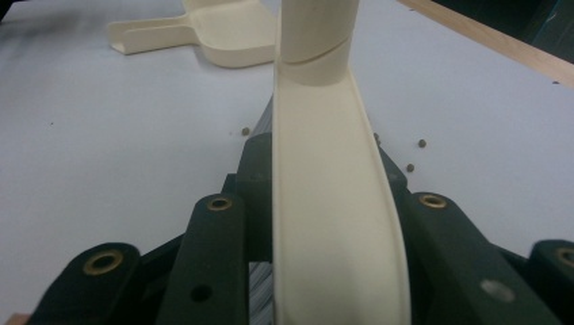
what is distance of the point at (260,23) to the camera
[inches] It's about 13.5 inches away.
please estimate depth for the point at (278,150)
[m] Somewhere near 0.084 metres.
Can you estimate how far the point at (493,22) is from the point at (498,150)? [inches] They're about 52.4 inches apart.
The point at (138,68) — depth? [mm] The depth is 273 millimetres.
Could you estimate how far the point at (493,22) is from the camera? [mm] The point at (493,22) sits about 1183 millimetres away.
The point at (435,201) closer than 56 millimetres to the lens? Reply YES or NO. NO
